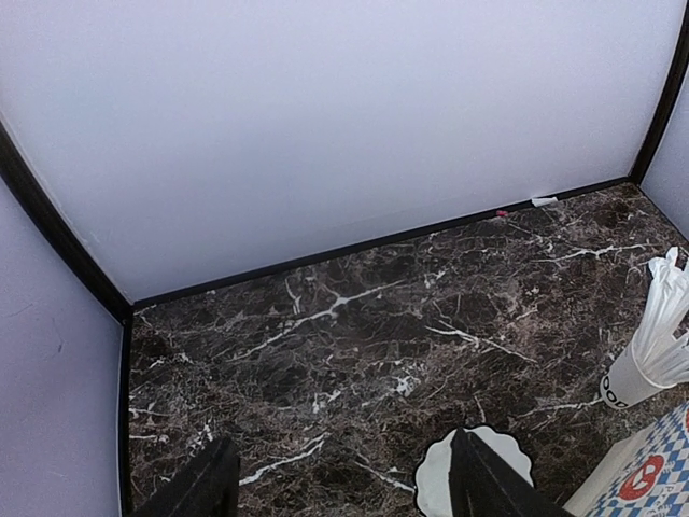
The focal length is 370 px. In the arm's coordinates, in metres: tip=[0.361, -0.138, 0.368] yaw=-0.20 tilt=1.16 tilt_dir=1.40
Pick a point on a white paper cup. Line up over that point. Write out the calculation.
White paper cup: at (626, 387)
Spot straight below the gripper: (364, 514)
Error right in the picture ≈ 0.336 m
Error up in the picture ≈ 0.090 m
Picture right, in the arm's axes = (cos(yaw), sin(yaw)) = (cos(-0.20), sin(-0.20)) = (0.980, -0.199)
Picture up, in the arm's axes = (-sin(yaw), cos(yaw)) = (0.199, 0.980)
Move = error right × picture right + error up × picture up = 0.336 × (0.980, -0.199) + 0.090 × (0.199, 0.980) = (0.347, 0.021) m
Goal = tip + move = (0.361, -0.138) + (0.347, 0.021) = (0.708, -0.117) m
Distance to move = √(0.347² + 0.021²) = 0.348 m
Already lined up (within 0.02 m)? 0.348 ≥ 0.02, so no
